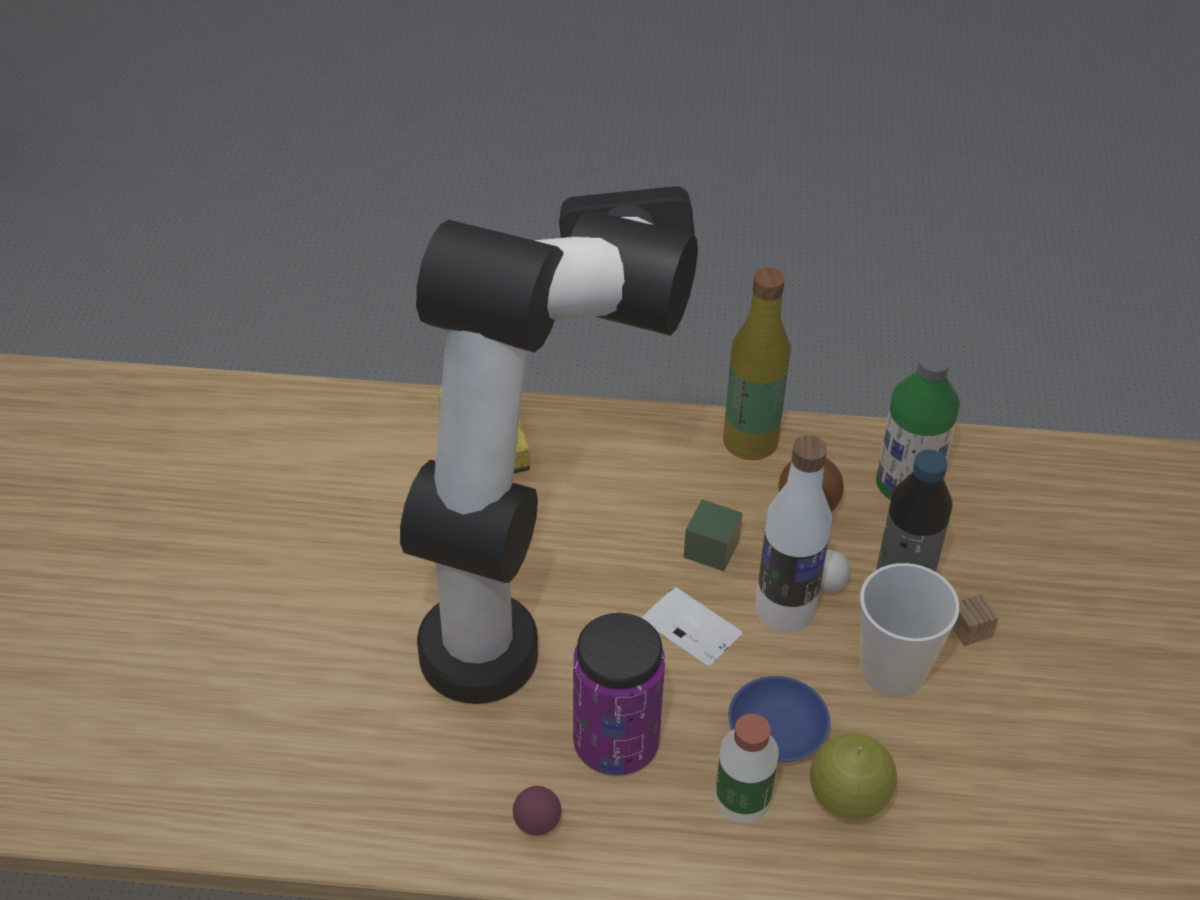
- How far off is the spot at pixel [325, 314] from whoever took this picture? Round it. Reply in plain English.
- Close to 9ft.
- How far off is the bottle located at [746, 770] from whoever took this picture? Round it. Reply in plain English.
- Close to 5ft.
- How far off is the spot at pixel [447, 298] from whoever took this picture? Round it. Reply in plain English.
- Close to 4ft.
